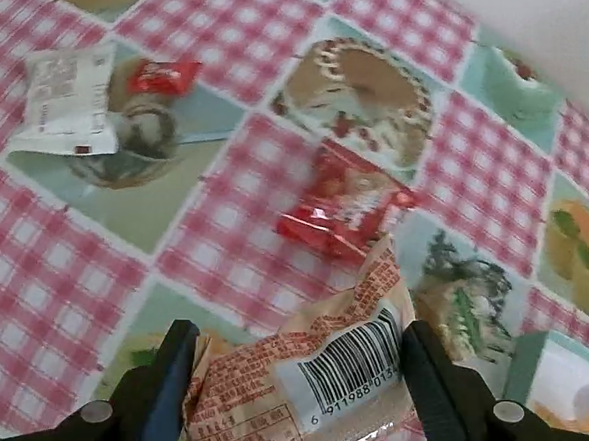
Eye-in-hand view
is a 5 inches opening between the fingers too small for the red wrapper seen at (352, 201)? No
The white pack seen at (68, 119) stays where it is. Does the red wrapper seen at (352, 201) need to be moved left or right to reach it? Left
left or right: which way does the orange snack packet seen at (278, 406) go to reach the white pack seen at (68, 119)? Left
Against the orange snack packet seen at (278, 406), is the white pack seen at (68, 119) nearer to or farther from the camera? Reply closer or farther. Farther
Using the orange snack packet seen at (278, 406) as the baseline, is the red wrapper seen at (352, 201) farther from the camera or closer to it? Farther
